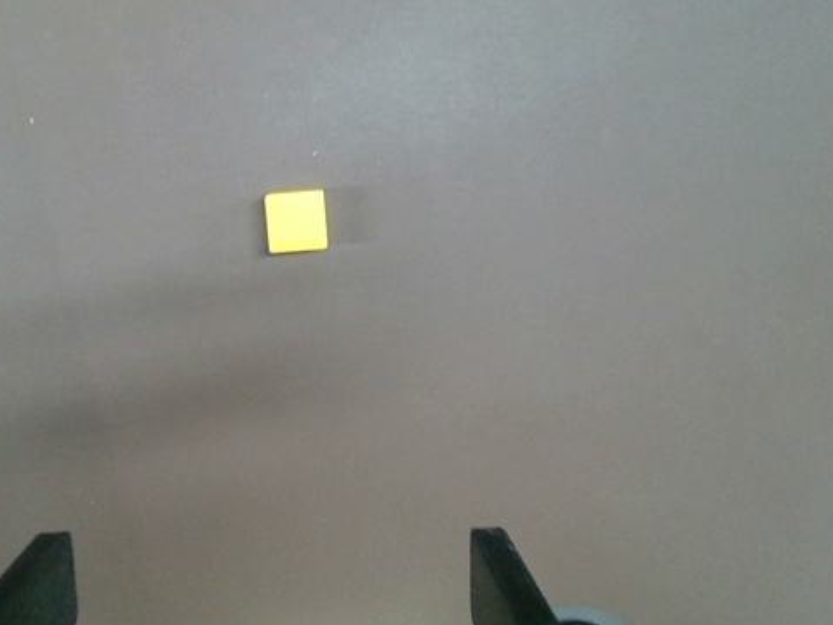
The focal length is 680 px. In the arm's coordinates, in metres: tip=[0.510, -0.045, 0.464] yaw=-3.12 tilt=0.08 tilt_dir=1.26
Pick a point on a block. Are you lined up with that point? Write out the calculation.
Block: pixel (296, 213)
Going straight down, the gripper lands at: (314, 262)
Gap right in the picture ≈ -0.013 m
Gap up in the picture ≈ 0.049 m
Picture right, in the arm's axes = (cos(yaw), sin(yaw)) = (cos(-3.12), sin(-3.12)) = (-1.000, -0.022)
Picture up, in the arm's axes = (-sin(yaw), cos(yaw)) = (0.022, -1.000)
Move = gap right × picture right + gap up × picture up = -0.013 × (-1.000, -0.022) + 0.049 × (0.022, -1.000) = (0.014, -0.049) m
Target = tip + move = (0.510, -0.045) + (0.014, -0.049) = (0.524, -0.094) m
Distance to move = √(0.014² + (-0.049)²) = 0.051 m
Lined up (within 0.02 m)? 0.051 ≥ 0.02, so no
